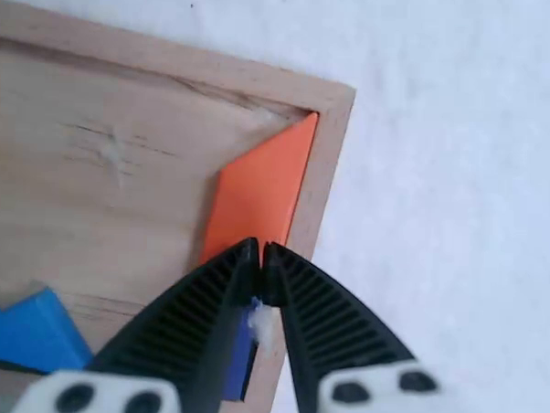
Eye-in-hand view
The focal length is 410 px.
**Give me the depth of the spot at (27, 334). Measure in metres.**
0.125 metres

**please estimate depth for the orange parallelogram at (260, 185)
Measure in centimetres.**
12.0 centimetres

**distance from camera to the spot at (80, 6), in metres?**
0.119 metres

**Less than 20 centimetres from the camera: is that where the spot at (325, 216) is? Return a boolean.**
True

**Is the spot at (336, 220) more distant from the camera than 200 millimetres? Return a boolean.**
False

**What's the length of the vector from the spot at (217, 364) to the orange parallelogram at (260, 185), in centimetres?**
5.0 centimetres

